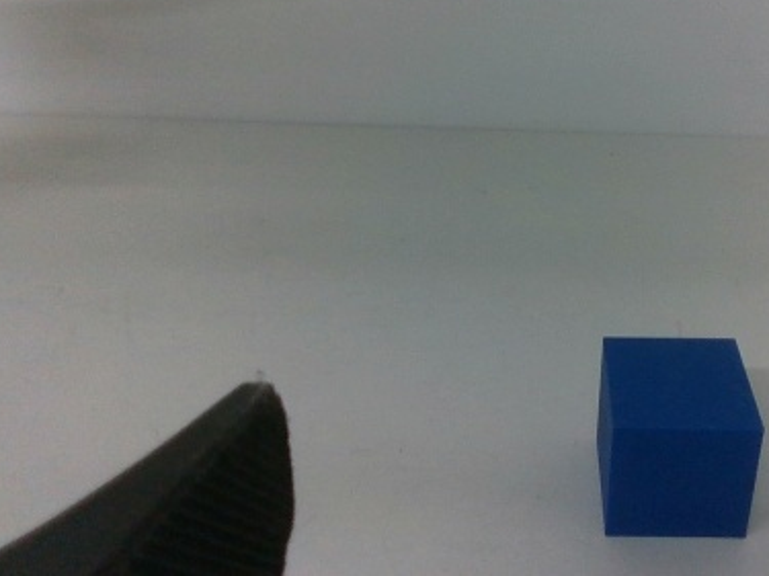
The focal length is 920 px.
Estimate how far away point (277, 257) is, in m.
0.49
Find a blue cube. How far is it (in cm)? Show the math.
Location: (677, 404)
Edges: (679, 339), (679, 536)
Apparent span = 536 - 339 = 197 px
Physical span ~ 6.8 cm
Distance from the camera = focal length * physical span / apparent span = 920 * 6.8 / 197 = 31.8 cm
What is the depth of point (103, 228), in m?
0.52
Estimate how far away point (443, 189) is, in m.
0.57
